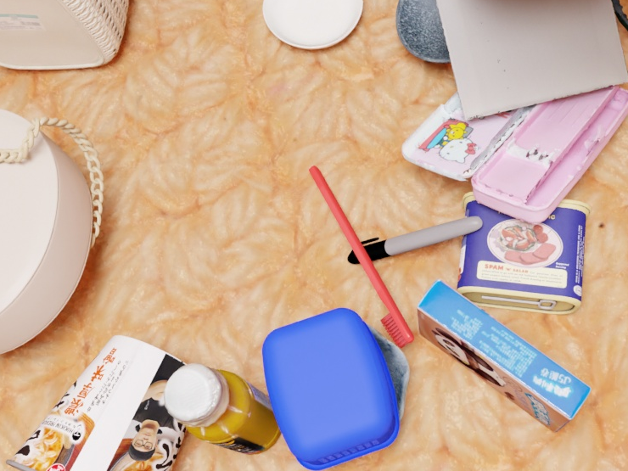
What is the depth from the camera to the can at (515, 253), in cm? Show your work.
Edge pixels: (461, 247), (584, 255)
Physical size across the view: about 11.2 cm
Size in pixels = sqrt((584 - 461)^2 + (255 - 247)^2) = 123 px
Focal length: about 780 px
Depth = focal length * physical size / size in pixels = 780 * 11.2 / 123 = 71.0 cm
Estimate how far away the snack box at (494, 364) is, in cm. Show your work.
Edge pixels: (420, 301), (577, 413)
Physical size across the view: about 16.2 cm
Size in pixels = sqrt((577 - 420)^2 + (413 - 301)^2) = 193 px
Depth = focal length * physical size / size in pixels = 780 * 16.2 / 193 = 65.5 cm
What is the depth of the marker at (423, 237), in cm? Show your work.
Edge pixels: (348, 255), (482, 224)
Physical size across the view: about 12.4 cm
Size in pixels = sqrt((482 - 348)^2 + (255 - 224)^2) = 138 px
Depth = focal length * physical size / size in pixels = 780 * 12.4 / 138 = 70.1 cm
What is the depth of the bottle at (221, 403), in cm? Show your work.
Edge pixels: (163, 392), (279, 431)
Physical size across the view: about 9.4 cm
Size in pixels = sqrt((279 - 163)^2 + (431 - 392)^2) = 122 px
Depth = focal length * physical size / size in pixels = 780 * 9.4 / 122 = 60.1 cm
